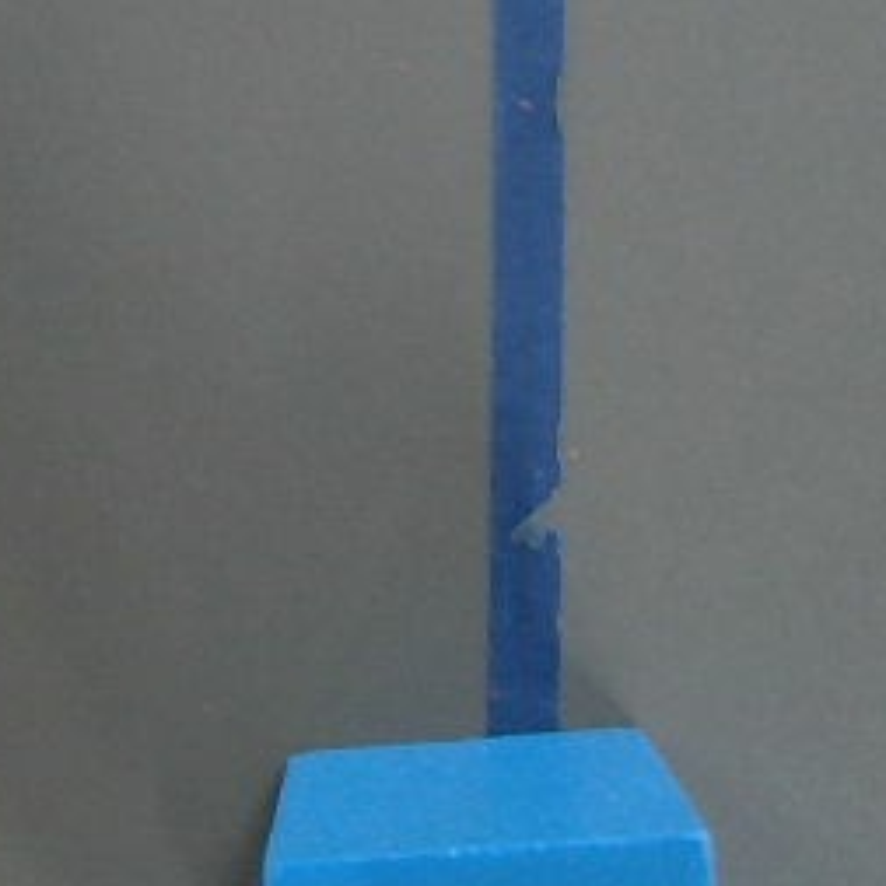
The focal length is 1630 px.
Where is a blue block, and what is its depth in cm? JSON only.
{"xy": [583, 814], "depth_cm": 18.4}
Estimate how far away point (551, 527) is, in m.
0.222
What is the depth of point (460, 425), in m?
0.222
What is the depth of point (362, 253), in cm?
22.3
